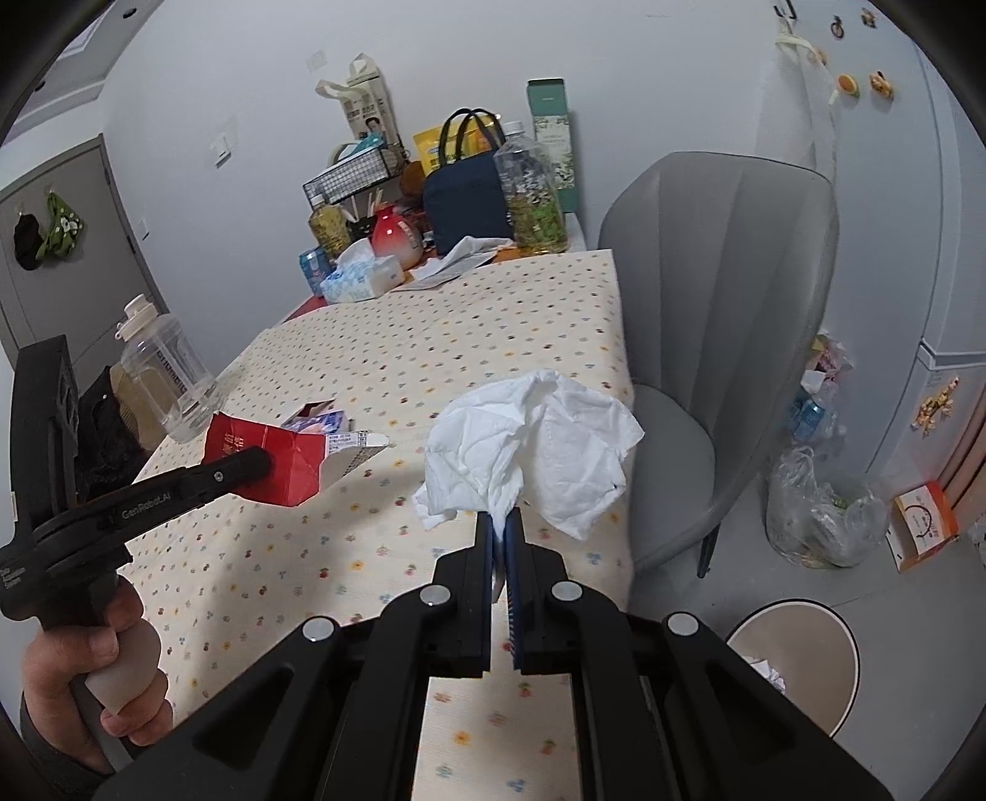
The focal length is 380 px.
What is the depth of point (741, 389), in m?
0.45
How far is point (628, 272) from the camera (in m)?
0.63
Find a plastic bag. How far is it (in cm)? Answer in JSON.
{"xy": [806, 532], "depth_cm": 65.3}
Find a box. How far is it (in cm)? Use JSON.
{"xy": [559, 132], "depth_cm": 67.5}
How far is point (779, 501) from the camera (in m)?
0.72
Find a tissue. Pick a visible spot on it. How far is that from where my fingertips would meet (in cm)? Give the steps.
Where the fingertips would meet: at (496, 526), depth ≈ 12.9 cm
Tissue: at (539, 435), depth ≈ 13.4 cm
Ahead = object depth - fingertip depth = 13.4 - 12.9 = 0.5 cm
Right of the fingertips ≈ 1.5 cm
Down from the fingertips ≈ -3.2 cm
Distance = √(ahead² + right² + down²) = √(0.5² + 1.5² + (-3.2)²) = 3.6 cm
